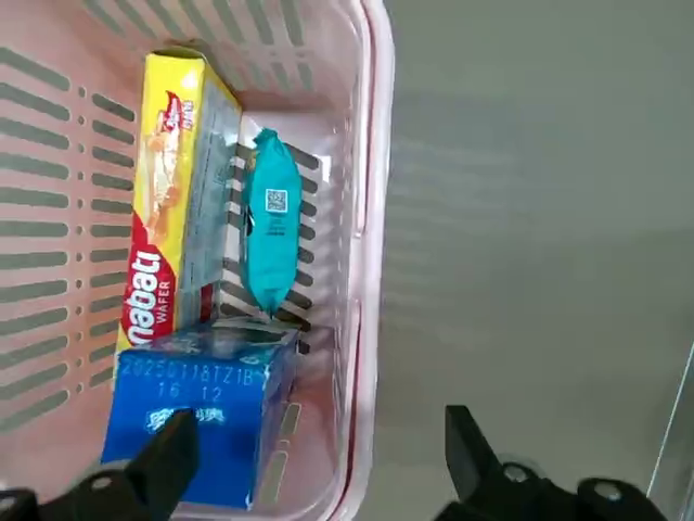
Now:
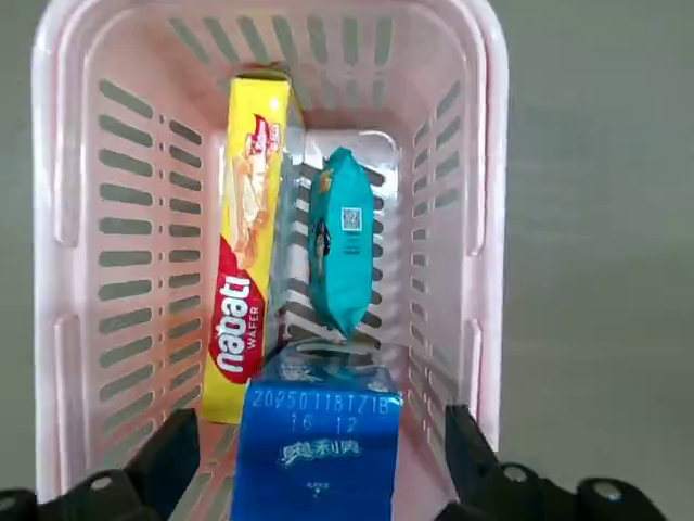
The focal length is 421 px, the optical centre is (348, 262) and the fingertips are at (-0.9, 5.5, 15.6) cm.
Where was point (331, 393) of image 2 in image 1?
[198, 364]
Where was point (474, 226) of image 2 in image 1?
[358, 206]
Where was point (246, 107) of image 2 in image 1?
[159, 84]
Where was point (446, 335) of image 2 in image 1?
[343, 316]
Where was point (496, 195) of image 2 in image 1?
[376, 176]
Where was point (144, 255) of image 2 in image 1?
[58, 227]
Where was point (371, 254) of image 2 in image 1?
[297, 236]
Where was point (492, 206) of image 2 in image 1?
[373, 186]
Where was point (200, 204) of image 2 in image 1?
[131, 181]
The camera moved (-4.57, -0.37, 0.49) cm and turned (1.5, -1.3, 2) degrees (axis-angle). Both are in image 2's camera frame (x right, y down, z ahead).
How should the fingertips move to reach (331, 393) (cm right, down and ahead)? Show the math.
In image 1: (198, 364)
Lens distortion: small
Corrected for the turn = (198, 364) rotated by (-1.5, 1.3, -2) degrees = (212, 380)
Shift in x = 212 − 331 = -119 px
Pixels from centre = 212 − 348 = -136 px
Depth = (focal length × move right − pixels from centre × move ahead) ÷ shift = (421 × (-4.57) − (-136) × 0.49) ÷ (-119) = (-1923.97 − (-66.64)) ÷ (-119) = -1857.33 ÷ (-119) = 15.6 cm
Right of the camera = (x − centre x) × depth ÷ focal length = (331 − 348) × 15.6 ÷ 421 = -0.6 cm
Down from the camera = (y − centre y) × depth ÷ focal length = (393 − 262) × 15.6 ÷ 421 = 4.9 cm
Offset = (right, down, depth) − fingertips = (-0.6, 4.9, 15.6) − (-0.9, 5.5, 15.6) = (0.3, -0.6, 0.0) cm
If I closed now, would that point be between the fingertips? yes
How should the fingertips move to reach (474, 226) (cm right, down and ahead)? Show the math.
In image 1: (358, 206)
Lens distortion: small
Corrected for the turn = (358, 206) rotated by (-1.5, 1.3, -2) degrees = (366, 217)
Shift in x = 366 − 474 = -108 px
Pixels from centre = 366 − 348 = 18 px
Depth = (focal length × move right − pixels from centre × move ahead) ÷ shift = (421 × (-4.57) − 18 × 0.49) ÷ (-108) = (-1923.97 − 8.82) ÷ (-108) = -1932.79 ÷ (-108) = 17.9 cm
Right of the camera = (x − centre x) × depth ÷ focal length = (474 − 348) × 17.9 ÷ 421 = 5.4 cm
Down from the camera = (y − centre y) × depth ÷ focal length = (226 − 262) × 17.9 ÷ 421 = -1.5 cm
Offset = (right, down, depth) − fingertips = (5.4, -1.5, 17.9) − (-0.9, 5.5, 15.6) = (6.3, -7.0, 2.3) cm
If I closed now, would that point be between the fingertips? no
